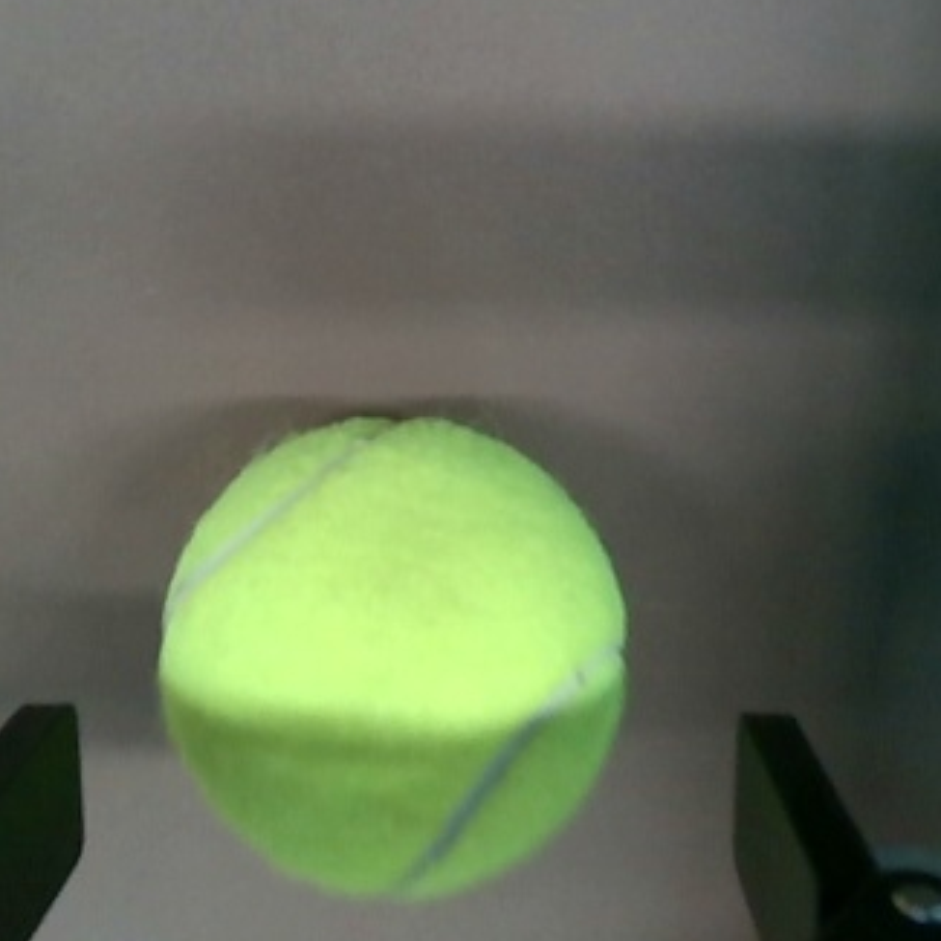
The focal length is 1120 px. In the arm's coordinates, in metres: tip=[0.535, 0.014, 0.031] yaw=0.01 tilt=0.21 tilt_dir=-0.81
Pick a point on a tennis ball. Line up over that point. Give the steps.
Tennis ball: at (398, 652)
Where the gripper would land: (416, 736)
Offset right in the image ≈ -0.003 m
Offset up in the image ≈ 0.021 m
Image right, in the arm's axes = (cos(yaw), sin(yaw)) = (cos(0.01), sin(0.01)) = (1.000, 0.010)
Image up, in the arm's axes = (-sin(yaw), cos(yaw)) = (-0.010, 1.000)
Move = offset right × image right + offset up × image up = -0.003 × (1.000, 0.010) + 0.021 × (-0.010, 1.000) = (-0.003, 0.021) m
Target = tip + move = (0.535, 0.014) + (-0.003, 0.021) = (0.532, 0.035) m
Length of the move = √((-0.003)² + 0.021²) = 0.021 m
Already lined up (within 0.02 m)? 0.021 ≥ 0.02, so no
